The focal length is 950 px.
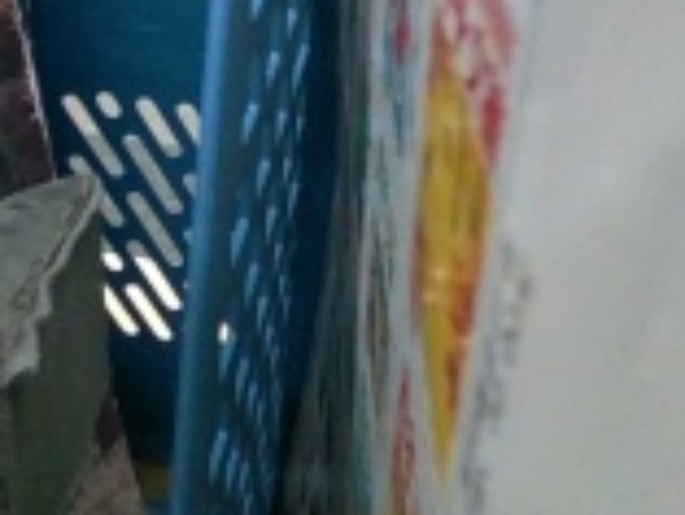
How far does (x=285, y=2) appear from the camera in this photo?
149mm

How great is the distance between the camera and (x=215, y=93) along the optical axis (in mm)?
115

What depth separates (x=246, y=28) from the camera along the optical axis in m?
0.12

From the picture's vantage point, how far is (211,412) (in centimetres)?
14.9

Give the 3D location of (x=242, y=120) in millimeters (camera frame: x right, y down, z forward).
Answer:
(-14, -19, 126)

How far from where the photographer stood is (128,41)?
0.750 ft

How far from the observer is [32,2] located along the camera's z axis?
221mm

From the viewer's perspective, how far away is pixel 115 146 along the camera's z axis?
0.25 meters

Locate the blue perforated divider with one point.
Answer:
[263, 202]

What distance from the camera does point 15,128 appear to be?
175 millimetres
